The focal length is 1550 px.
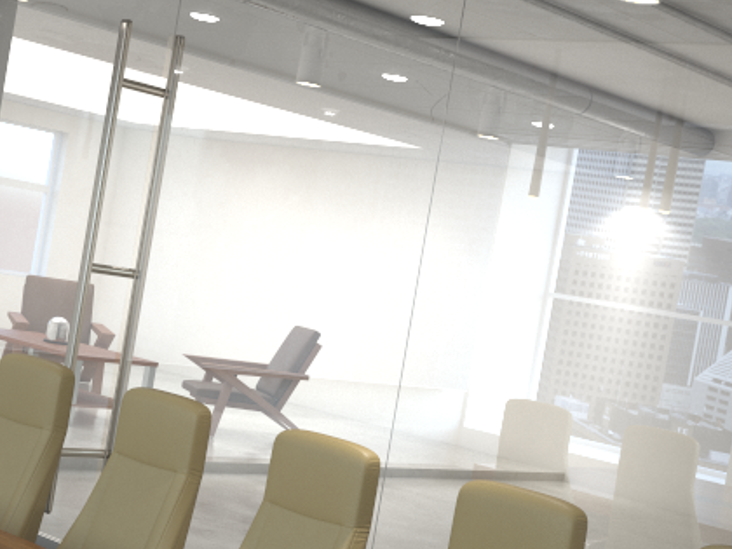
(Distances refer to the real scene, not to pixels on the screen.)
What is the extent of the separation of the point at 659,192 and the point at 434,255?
118cm

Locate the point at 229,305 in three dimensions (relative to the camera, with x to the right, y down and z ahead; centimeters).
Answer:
(-70, 16, 792)

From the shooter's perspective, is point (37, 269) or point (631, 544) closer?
point (631, 544)

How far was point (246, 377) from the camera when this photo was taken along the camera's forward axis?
7779 millimetres

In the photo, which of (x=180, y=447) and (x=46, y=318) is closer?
(x=180, y=447)

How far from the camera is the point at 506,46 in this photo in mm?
6921

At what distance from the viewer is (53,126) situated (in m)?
9.09

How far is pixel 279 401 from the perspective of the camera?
7.61 metres

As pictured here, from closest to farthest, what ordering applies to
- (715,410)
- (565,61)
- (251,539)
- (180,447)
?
(251,539)
(180,447)
(715,410)
(565,61)

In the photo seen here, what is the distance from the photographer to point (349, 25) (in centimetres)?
758

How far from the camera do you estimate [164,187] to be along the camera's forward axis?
8369mm

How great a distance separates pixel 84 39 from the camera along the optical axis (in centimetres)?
898

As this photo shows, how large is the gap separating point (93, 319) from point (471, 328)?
2.68m

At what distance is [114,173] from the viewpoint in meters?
8.66

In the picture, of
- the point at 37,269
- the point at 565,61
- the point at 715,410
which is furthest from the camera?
the point at 37,269

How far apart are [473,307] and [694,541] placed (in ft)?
4.83

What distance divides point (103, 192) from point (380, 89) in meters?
1.89

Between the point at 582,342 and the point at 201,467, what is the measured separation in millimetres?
1858

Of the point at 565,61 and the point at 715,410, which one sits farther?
the point at 565,61

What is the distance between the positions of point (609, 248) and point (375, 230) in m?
1.30

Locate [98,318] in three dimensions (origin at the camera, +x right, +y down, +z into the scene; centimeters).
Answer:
(-150, 24, 862)

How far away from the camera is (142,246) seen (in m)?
8.43

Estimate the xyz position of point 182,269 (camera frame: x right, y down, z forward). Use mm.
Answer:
(-977, -27, 8200)
